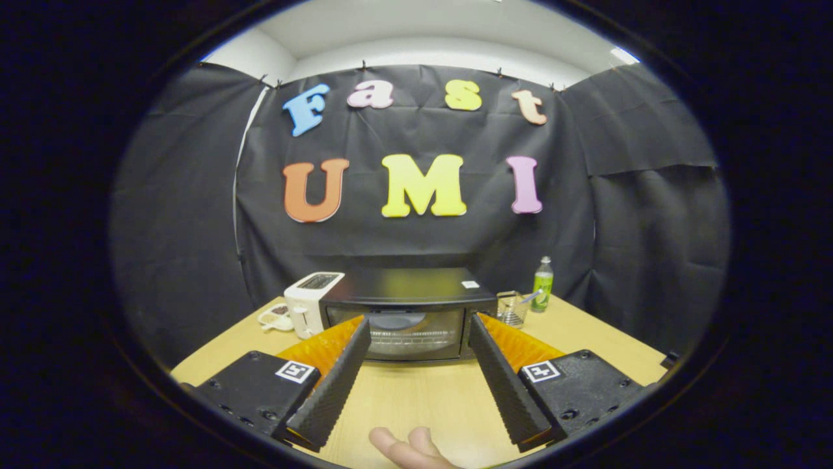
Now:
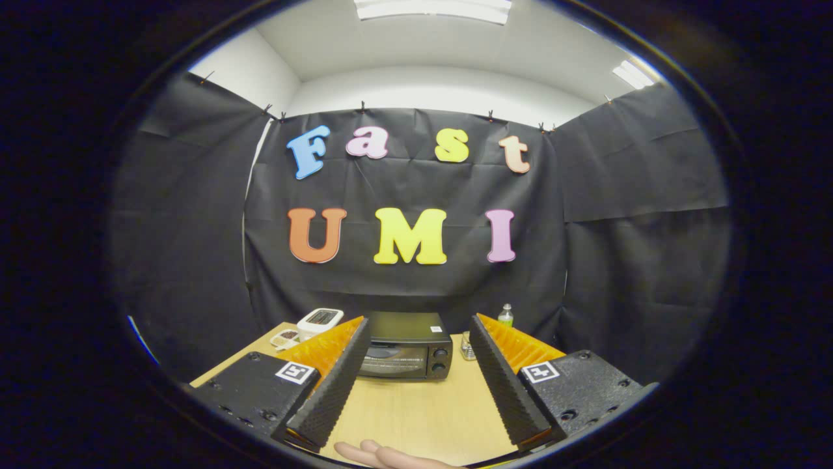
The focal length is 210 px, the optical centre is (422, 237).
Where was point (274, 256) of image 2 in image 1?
[268, 219]
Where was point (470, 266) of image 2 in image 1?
[493, 217]
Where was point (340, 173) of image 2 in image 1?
[341, 125]
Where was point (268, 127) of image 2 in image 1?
[263, 94]
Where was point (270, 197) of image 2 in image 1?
[264, 158]
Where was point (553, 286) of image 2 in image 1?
[584, 246]
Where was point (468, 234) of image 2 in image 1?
[489, 181]
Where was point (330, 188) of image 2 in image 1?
[330, 140]
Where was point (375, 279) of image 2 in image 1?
[384, 236]
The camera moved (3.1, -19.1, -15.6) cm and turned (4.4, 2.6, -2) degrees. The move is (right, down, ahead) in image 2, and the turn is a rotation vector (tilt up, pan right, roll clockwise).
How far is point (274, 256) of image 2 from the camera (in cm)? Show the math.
Same point in image 1: (268, 219)
Lens distortion: too large to triangulate
Depth by eye ≈ 93.0 cm
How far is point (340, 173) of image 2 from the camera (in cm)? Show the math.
Same point in image 1: (341, 125)
Lens distortion: too large to triangulate
Depth by eye ≈ 104.8 cm
